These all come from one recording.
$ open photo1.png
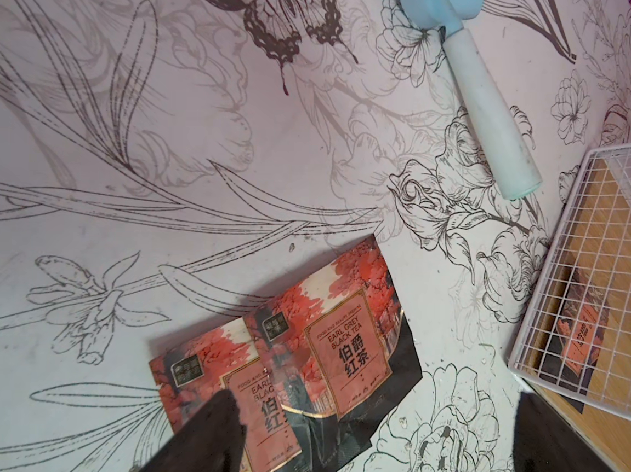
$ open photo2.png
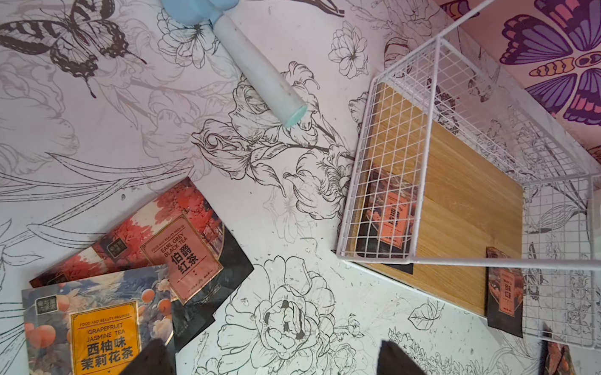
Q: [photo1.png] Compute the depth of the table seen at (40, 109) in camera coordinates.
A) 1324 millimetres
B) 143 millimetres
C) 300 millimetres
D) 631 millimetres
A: B
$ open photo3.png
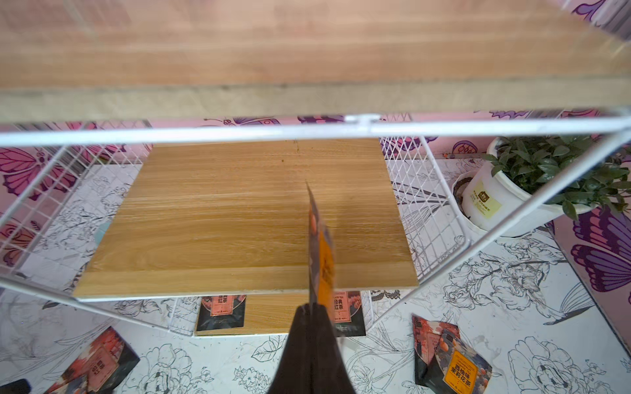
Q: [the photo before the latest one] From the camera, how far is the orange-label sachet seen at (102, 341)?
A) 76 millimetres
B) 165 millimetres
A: B
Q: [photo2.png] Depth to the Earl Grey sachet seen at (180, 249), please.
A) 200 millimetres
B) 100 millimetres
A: A
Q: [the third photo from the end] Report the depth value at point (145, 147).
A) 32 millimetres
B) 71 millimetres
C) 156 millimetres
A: C
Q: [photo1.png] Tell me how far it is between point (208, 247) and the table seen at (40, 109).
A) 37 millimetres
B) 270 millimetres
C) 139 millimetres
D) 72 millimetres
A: D
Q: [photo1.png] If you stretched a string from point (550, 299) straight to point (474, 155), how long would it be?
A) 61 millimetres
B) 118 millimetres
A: B
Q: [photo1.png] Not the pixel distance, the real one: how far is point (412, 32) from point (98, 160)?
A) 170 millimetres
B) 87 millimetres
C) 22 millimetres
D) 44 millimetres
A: A
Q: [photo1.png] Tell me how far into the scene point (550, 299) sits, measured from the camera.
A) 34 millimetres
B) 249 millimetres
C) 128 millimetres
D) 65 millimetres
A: B
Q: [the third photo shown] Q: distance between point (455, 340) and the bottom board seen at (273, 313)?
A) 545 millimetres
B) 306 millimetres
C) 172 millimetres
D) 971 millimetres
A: B
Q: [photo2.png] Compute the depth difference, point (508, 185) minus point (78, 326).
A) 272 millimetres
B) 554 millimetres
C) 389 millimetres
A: A
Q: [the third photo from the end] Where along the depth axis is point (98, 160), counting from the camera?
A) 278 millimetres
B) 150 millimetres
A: B
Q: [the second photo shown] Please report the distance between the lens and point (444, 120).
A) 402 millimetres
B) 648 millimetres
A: A
